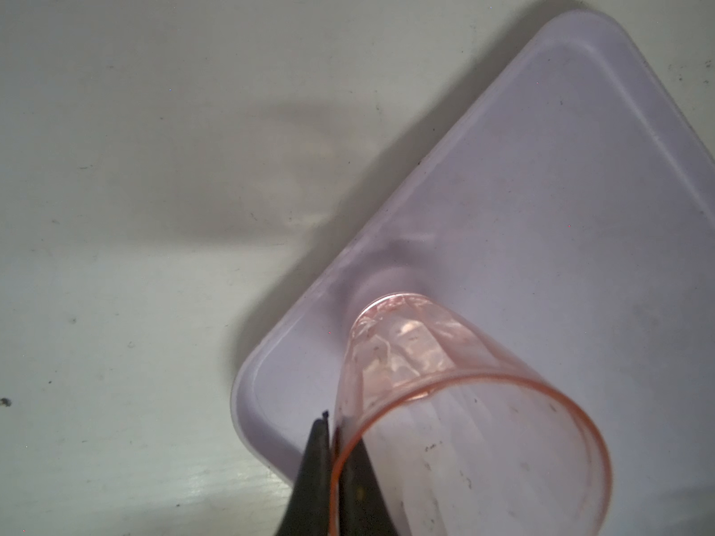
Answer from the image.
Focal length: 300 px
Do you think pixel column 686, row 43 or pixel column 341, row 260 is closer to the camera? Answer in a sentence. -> Of pixel column 686, row 43 and pixel column 341, row 260, the camera is closer to pixel column 341, row 260.
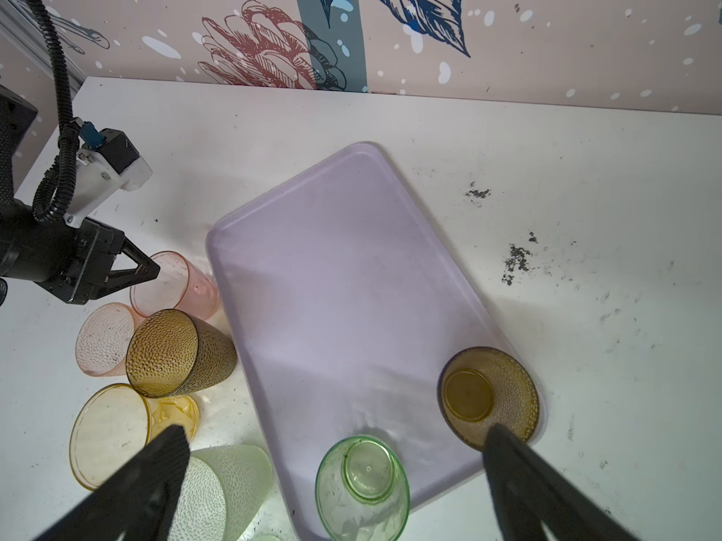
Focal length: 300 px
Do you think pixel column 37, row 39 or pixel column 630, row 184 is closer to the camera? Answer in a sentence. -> Of pixel column 37, row 39 and pixel column 630, row 184, the camera is closer to pixel column 630, row 184.
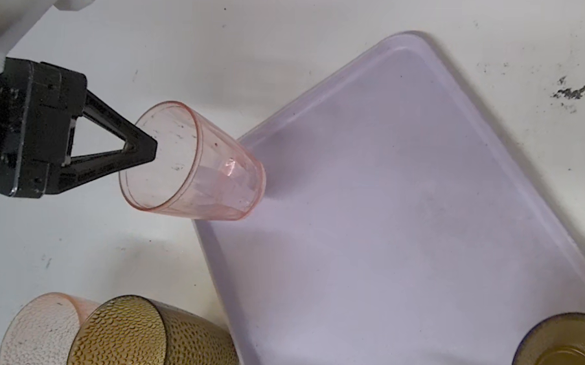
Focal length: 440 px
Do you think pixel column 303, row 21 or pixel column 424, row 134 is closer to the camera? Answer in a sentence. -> Of pixel column 303, row 21 and pixel column 424, row 134, the camera is closer to pixel column 424, row 134.
